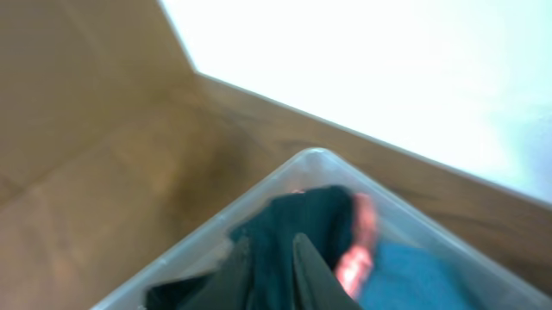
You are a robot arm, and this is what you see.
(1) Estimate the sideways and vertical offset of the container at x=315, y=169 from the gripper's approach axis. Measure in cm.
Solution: 5.3 cm right / 9.9 cm down
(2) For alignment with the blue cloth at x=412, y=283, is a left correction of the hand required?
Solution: No
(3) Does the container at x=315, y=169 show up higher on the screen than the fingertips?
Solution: Yes
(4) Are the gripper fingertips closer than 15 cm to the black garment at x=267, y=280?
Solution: No
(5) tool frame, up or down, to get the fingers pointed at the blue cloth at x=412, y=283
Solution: Down
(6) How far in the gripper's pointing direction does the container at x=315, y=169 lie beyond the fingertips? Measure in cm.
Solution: Approximately 25.4 cm
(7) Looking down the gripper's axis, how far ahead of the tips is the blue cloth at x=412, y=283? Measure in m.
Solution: Approximately 0.108 m
